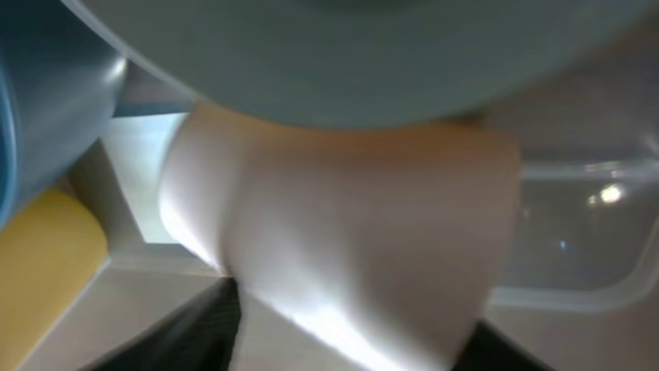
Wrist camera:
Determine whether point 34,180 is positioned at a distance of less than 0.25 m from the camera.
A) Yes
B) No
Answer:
A)
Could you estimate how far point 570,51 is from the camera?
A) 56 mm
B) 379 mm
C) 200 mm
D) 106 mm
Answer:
D)
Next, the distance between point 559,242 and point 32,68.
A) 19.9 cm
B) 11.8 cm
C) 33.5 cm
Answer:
A)
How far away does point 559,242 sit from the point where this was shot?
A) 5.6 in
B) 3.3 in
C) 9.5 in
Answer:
A)
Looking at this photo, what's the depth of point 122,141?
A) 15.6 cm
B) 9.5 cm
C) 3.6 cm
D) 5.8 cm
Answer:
A)
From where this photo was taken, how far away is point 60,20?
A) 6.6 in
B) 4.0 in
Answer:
B)
